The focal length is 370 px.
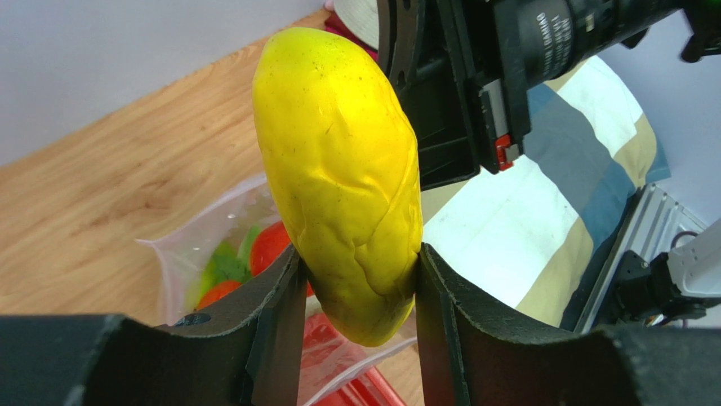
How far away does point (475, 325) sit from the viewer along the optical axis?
0.232 feet

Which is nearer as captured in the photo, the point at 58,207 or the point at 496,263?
the point at 496,263

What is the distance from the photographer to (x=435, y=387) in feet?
0.337

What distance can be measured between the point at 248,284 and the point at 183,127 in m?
0.528

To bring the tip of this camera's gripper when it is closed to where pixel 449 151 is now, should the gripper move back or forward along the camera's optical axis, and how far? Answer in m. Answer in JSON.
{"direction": "forward", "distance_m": 0.041}

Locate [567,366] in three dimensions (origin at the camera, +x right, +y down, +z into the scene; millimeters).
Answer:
(24, 19, 43)

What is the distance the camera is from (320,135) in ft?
0.287

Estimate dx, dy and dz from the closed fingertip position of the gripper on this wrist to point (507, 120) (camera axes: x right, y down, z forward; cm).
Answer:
(6.7, -5.9, 2.1)

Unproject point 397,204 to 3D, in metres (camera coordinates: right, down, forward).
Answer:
(0.009, 0.000, 0.105)

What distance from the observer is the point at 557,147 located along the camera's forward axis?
1.677 ft

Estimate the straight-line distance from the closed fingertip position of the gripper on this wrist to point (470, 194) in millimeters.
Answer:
315

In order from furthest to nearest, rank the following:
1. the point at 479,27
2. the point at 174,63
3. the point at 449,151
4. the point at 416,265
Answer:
the point at 174,63 > the point at 449,151 > the point at 479,27 > the point at 416,265

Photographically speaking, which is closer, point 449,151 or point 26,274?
point 449,151

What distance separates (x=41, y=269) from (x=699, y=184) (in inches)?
41.35

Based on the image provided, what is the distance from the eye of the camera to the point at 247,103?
596 mm

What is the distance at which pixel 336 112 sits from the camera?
8.6 centimetres

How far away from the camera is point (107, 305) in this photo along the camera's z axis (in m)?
0.423

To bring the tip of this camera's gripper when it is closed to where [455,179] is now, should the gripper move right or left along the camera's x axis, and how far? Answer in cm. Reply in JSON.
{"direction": "right", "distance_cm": 4.9}

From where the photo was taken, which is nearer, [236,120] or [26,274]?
[26,274]

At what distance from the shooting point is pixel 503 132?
174mm

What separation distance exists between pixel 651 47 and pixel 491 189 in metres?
0.441

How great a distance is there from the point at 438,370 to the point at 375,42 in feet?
2.188

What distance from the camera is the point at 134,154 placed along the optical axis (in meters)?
0.509

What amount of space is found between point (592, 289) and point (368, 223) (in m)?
0.654

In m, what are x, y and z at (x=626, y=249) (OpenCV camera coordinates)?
(0.483, 0.080, 0.672)

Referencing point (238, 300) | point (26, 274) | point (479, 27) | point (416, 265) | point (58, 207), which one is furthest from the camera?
point (58, 207)

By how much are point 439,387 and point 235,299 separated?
0.191ft
